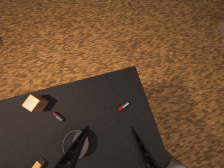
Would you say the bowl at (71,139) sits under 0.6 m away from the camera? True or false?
True.
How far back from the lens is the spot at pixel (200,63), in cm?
111.1
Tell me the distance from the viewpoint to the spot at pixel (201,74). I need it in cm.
107.5
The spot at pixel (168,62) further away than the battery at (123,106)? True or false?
True.
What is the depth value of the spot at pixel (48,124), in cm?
37.3
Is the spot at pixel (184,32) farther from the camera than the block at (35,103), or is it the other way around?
spot at pixel (184,32)
